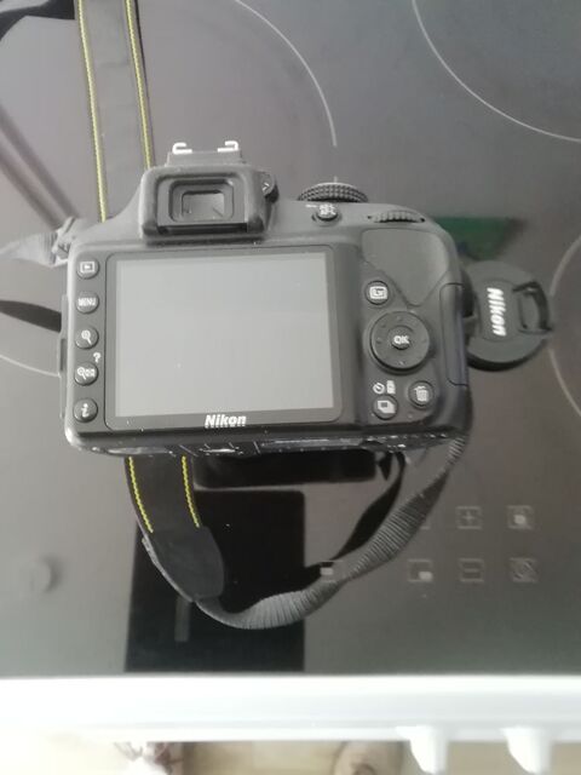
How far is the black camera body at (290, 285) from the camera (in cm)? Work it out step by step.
Edge pixels: (64, 298), (465, 298)
Actual span ≈ 15.2 cm
Span in pixels = 465 − 64 = 401 px
Focal length ≈ 630 px
Depth = focal length × actual span / span in pixels = 630 × 15.2 / 401 = 23.9 cm
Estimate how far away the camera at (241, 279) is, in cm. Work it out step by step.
Edge pixels: (65, 297), (463, 297)
Actual span ≈ 15.1 cm
Span in pixels = 463 − 65 = 398 px
Depth = focal length × actual span / span in pixels = 630 × 15.1 / 398 = 23.9 cm
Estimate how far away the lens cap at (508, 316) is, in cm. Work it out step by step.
Edge pixels: (499, 261), (499, 370)
Actual span ≈ 5.3 cm
Span in pixels = 370 − 261 = 109 px
Depth = focal length × actual span / span in pixels = 630 × 5.3 / 109 = 30.6 cm
